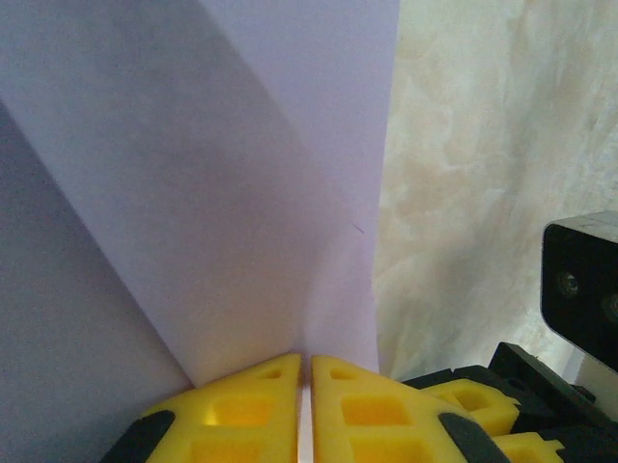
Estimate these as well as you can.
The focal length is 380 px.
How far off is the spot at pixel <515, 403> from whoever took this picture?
12.6 centimeters
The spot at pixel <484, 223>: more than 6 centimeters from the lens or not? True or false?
true
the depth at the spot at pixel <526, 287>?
22.9 centimeters
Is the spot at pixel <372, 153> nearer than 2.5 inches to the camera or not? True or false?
false
